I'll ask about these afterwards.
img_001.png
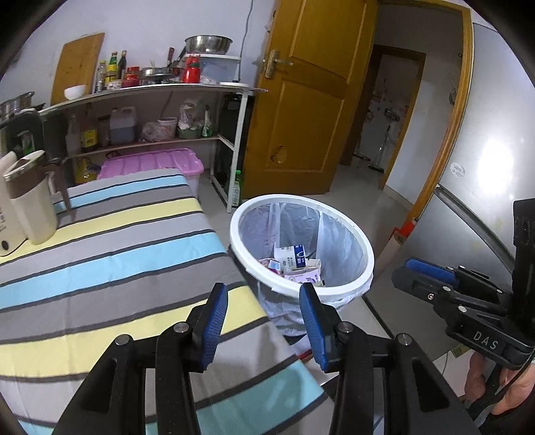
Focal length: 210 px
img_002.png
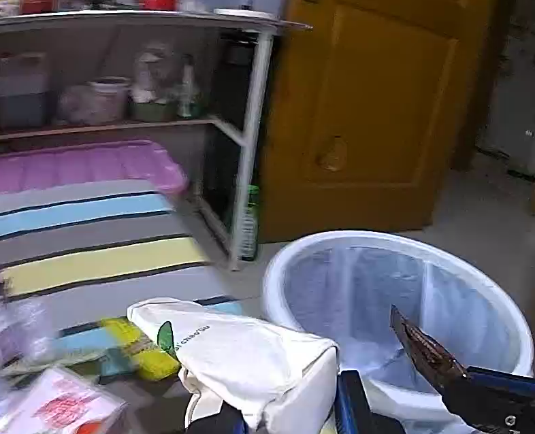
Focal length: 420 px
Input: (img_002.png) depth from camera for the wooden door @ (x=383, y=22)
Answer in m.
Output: The camera is 1.196 m from the wooden door @ (x=383, y=22).
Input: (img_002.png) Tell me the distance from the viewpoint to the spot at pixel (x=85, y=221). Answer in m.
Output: 0.392 m.
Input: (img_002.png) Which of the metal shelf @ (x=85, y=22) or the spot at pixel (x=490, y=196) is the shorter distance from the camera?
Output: The metal shelf @ (x=85, y=22) is closer to the camera.
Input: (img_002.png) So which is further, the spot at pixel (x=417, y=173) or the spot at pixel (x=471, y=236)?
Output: Probably the spot at pixel (x=471, y=236).
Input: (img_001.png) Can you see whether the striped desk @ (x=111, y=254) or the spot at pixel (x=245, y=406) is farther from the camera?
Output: The striped desk @ (x=111, y=254) is the farther one.
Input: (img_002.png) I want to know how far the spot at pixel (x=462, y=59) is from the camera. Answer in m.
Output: That's 1.386 m.
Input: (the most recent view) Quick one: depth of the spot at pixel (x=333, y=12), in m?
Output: About 1.123 m.
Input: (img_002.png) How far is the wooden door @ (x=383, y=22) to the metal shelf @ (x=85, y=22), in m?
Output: I'd say 0.873 m.
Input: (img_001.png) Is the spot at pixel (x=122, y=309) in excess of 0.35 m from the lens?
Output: No
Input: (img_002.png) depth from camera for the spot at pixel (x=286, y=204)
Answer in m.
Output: Depth: 1.372 m.
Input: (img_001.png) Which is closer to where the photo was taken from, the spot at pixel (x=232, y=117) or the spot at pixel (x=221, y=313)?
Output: It looks like the spot at pixel (x=221, y=313) is nearer.
